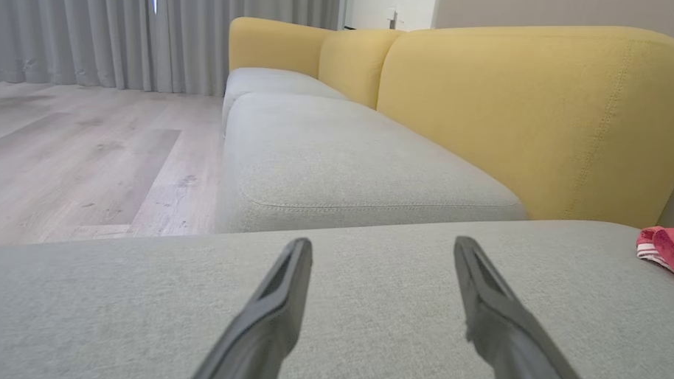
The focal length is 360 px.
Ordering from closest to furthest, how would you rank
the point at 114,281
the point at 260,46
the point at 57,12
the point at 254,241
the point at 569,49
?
1. the point at 114,281
2. the point at 254,241
3. the point at 569,49
4. the point at 260,46
5. the point at 57,12

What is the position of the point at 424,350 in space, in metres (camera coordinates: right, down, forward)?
(0.053, 0.099, 0.208)

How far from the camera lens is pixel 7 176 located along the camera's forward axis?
1.34 m

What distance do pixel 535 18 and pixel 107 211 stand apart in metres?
1.46

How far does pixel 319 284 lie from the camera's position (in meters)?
0.27

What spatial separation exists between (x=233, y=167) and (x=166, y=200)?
0.71 m

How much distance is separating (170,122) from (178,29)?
1288mm

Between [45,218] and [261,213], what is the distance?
0.92 m

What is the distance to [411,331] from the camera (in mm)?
222

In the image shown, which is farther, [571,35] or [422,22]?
[422,22]

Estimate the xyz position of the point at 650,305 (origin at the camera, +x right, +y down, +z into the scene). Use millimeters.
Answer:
(275, 101, 272)

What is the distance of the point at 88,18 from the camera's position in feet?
10.00

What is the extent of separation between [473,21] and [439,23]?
11.11 inches

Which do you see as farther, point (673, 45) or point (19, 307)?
point (673, 45)

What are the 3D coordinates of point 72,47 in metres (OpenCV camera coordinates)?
(-2.049, -1.101, 3.064)

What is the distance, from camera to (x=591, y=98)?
1.939 ft

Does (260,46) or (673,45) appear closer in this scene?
(673,45)

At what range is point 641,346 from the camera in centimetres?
22.2

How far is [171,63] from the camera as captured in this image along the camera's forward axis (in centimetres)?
325.7

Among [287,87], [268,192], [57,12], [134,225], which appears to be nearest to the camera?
[268,192]

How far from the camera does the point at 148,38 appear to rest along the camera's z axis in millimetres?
3169

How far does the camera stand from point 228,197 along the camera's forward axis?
59.3 centimetres

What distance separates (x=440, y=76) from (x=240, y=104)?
2.187ft
